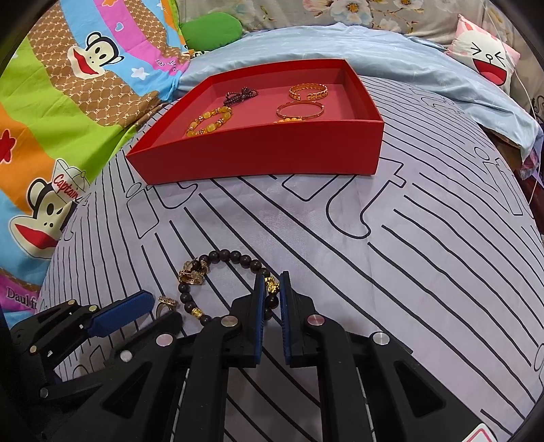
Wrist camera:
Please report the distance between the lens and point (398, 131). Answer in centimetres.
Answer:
Its depth is about 18.2 centimetres.
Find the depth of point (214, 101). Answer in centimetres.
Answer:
31.6 centimetres from the camera.
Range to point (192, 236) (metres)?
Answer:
Its depth is about 0.159 metres.
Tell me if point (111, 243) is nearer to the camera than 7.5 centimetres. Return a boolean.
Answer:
False
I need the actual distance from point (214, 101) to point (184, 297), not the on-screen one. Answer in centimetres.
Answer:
Best guess: 33.5 centimetres.
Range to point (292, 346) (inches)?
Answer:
I'd estimate 2.7 inches.
